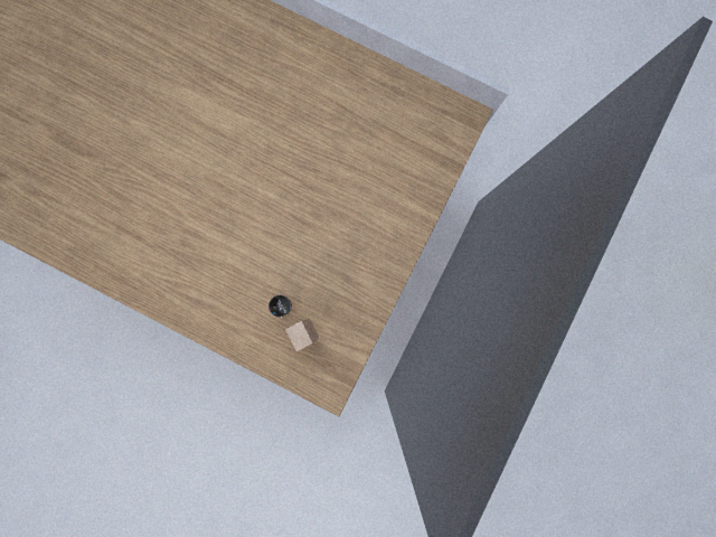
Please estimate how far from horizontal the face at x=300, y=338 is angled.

approx. 0 deg

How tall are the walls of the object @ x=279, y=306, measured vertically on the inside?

approx. 72 mm

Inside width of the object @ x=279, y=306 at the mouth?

approx. 60 mm

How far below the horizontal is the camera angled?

approx. 86 deg

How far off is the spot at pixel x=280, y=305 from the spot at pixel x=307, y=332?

approx. 211 mm

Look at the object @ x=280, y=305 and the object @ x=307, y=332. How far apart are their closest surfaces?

approx. 36 mm

